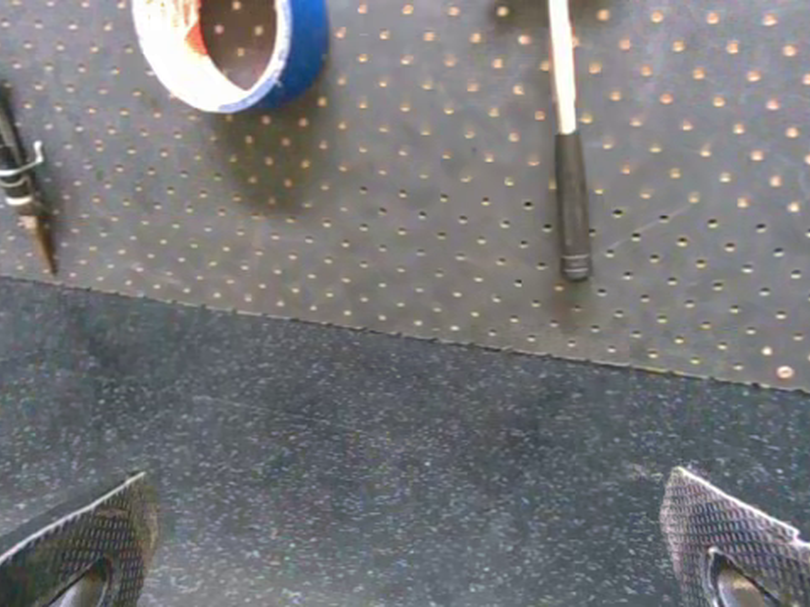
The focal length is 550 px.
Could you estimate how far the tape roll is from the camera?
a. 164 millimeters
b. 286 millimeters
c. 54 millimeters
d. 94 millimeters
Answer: b
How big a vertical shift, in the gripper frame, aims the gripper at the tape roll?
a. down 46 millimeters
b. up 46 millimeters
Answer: b
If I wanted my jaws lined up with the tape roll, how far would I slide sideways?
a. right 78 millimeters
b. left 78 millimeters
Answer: b
